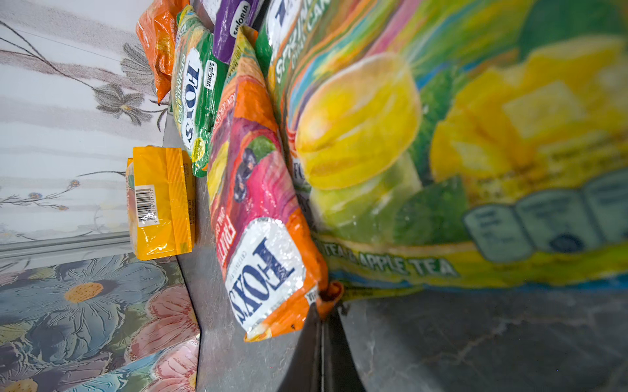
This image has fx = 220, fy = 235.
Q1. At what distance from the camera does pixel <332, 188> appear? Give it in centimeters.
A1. ~7.3 cm

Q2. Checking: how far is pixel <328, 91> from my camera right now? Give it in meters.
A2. ~0.070 m

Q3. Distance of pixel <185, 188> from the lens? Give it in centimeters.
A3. ~29.1 cm

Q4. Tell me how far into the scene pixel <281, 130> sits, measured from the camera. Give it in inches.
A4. ~4.1 in

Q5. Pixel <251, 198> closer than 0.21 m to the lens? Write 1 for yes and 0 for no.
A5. 1

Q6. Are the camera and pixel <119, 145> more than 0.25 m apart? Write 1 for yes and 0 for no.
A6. 1

